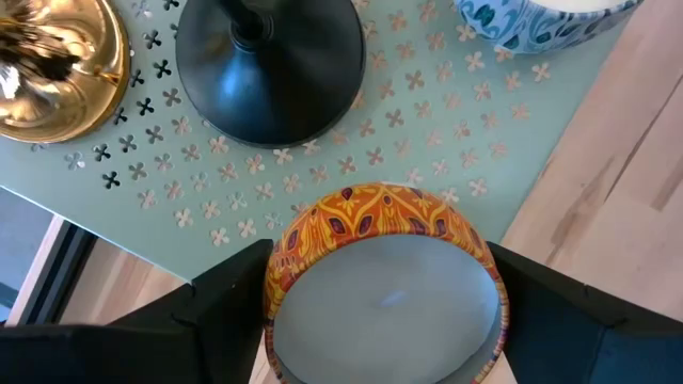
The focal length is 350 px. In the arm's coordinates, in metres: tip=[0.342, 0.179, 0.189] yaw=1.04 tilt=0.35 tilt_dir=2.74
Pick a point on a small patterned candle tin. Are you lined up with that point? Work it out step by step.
Small patterned candle tin: pixel (387, 309)
Spot straight below the gripper: (376, 255)
Offset right in the picture ≈ 0.002 m
Offset up in the picture ≈ -0.009 m
Picture right, in the arm's axes = (cos(yaw), sin(yaw)) = (cos(1.04), sin(1.04)) = (0.506, 0.862)
Picture up, in the arm's axes = (-sin(yaw), cos(yaw)) = (-0.862, 0.506)
Move = offset right × picture right + offset up × picture up = 0.002 × (0.506, 0.862) + (-0.009) × (-0.862, 0.506) = (0.009, -0.003) m
New position = tip + move = (0.342, 0.179) + (0.009, -0.003) = (0.351, 0.176) m
Distance to move = √(0.009² + (-0.003)²) = 0.009 m
Lined up (within 0.02 m)? 0.009 < 0.02, so yes
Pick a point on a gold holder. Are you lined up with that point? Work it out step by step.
Gold holder: pixel (53, 111)
Spot straight below the gripper: (376, 255)
Offset right in the picture ≈ -0.119 m
Offset up in the picture ≈ 0.051 m
Picture right, in the arm's axes = (cos(yaw), sin(yaw)) = (cos(1.04), sin(1.04)) = (0.506, 0.862)
Picture up, in the arm's axes = (-sin(yaw), cos(yaw)) = (-0.862, 0.506)
Move = offset right × picture right + offset up × picture up = -0.119 × (0.506, 0.862) + 0.051 × (-0.862, 0.506) = (-0.104, -0.077) m
New position = tip + move = (0.342, 0.179) + (-0.104, -0.077) = (0.238, 0.102) m
Distance to move = √((-0.104)² + (-0.077)²) = 0.129 m
Lined up (within 0.02 m)? 0.129 ≥ 0.02, so no
